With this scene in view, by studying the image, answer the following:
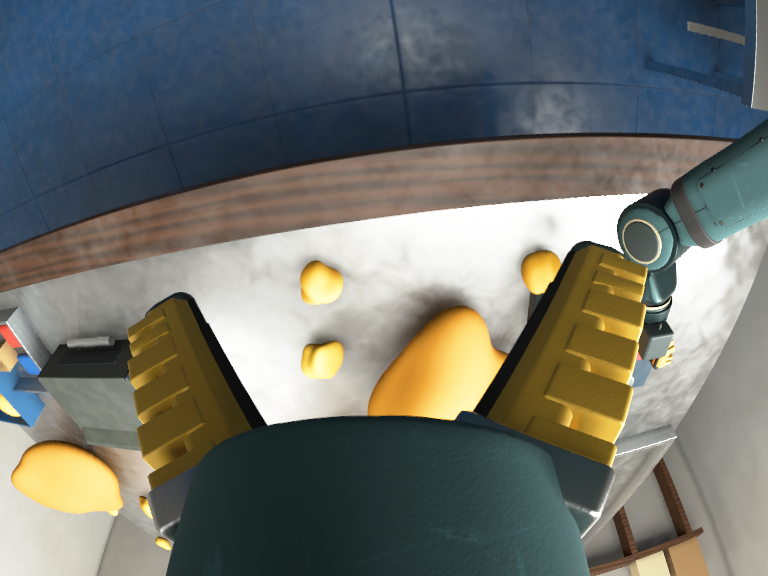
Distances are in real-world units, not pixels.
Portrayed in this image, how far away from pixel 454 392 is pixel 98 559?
3.27m

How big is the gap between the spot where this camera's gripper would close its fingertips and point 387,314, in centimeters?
45.2

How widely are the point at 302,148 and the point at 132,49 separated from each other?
0.69 m

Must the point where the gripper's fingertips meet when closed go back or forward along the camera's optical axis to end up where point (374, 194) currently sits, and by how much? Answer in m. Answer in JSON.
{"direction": "forward", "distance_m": 0.320}

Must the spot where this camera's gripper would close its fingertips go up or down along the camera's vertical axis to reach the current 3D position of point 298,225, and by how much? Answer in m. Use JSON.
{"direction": "up", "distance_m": 0.081}

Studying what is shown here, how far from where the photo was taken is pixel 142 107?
1.04 meters

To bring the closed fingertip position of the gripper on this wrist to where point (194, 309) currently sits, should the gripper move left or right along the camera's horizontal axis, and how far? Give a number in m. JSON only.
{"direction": "left", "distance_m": 0.055}

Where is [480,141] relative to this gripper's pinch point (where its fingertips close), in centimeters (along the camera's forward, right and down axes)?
(28.3, 10.8, -16.7)

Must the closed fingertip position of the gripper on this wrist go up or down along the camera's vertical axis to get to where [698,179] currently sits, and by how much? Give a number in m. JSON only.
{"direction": "up", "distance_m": 0.093}

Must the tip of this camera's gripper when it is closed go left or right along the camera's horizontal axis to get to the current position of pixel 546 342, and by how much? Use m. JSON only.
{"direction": "right", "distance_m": 0.034}

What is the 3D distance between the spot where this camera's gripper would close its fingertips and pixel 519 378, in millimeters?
58

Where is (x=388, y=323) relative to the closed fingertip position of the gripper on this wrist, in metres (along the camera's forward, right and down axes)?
(0.461, 0.008, 0.047)

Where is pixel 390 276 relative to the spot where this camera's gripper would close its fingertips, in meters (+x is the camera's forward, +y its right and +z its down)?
(0.411, 0.010, -0.021)

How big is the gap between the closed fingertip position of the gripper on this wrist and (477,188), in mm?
355

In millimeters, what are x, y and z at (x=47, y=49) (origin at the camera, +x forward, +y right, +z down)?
(849, -1221, -866)

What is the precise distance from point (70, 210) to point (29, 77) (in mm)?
595

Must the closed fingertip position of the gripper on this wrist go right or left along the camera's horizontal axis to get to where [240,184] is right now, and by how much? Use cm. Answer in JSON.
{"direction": "left", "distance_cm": 16.7}

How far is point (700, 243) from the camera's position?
254mm

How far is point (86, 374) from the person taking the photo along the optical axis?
53.8 cm

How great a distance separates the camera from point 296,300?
0.55 metres
